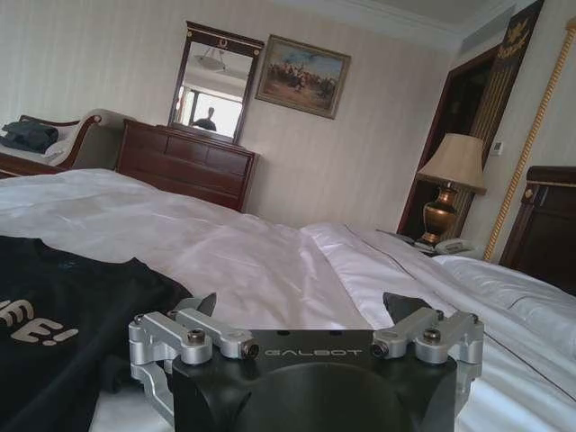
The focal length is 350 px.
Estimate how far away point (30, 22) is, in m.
3.313
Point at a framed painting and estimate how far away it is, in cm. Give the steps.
Pixel: (302, 76)
Edge pixels: (263, 66), (342, 88)
Size in the image = √((342 - 263)² + (88 - 66)²) = 82 px
Real size ≈ 78.7 cm
Distance = focal length × real size / size in the image = 350 × 78.7 / 82 = 335.9 cm
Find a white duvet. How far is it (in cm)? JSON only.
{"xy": [317, 276], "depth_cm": 90.8}
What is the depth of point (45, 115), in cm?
344.7
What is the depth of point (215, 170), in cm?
306.1
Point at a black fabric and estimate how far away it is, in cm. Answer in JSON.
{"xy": [49, 382], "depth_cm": 35.6}
